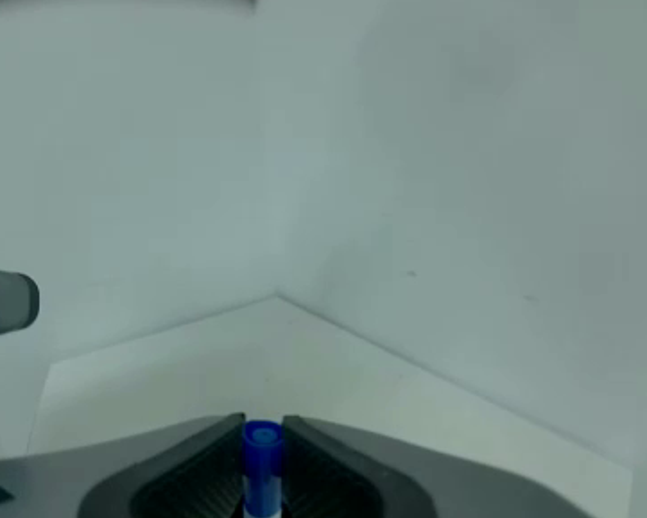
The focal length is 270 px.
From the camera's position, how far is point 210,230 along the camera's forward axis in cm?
62.7

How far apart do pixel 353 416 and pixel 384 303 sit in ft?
0.696

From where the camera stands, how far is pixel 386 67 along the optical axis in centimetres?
39.2

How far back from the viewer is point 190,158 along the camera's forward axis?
1.863 ft

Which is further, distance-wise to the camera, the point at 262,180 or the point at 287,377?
the point at 262,180

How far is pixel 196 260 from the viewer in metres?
0.612

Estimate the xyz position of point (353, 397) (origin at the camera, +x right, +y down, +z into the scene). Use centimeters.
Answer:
(5.1, 20.2, 37.5)

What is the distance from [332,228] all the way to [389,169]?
0.173 meters

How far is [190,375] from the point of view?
0.404 metres

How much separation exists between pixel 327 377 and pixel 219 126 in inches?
24.04

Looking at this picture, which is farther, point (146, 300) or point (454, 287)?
point (146, 300)

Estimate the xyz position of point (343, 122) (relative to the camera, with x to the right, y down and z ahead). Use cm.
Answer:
(4.2, -25.1, 48.4)

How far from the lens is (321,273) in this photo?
60.7cm

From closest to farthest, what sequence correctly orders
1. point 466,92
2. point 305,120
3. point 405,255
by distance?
point 466,92, point 405,255, point 305,120

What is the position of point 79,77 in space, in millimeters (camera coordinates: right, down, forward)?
(-482, -402, 369)

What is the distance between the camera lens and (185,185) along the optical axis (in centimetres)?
56.9

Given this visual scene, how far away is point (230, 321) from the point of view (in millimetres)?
607

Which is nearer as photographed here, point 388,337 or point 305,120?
point 388,337

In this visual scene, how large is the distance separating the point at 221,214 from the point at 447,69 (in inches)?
21.54

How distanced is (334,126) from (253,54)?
14.97 inches

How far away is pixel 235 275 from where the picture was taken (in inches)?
27.19

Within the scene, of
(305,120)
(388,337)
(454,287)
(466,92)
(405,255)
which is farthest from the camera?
(305,120)

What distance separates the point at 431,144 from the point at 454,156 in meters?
0.040
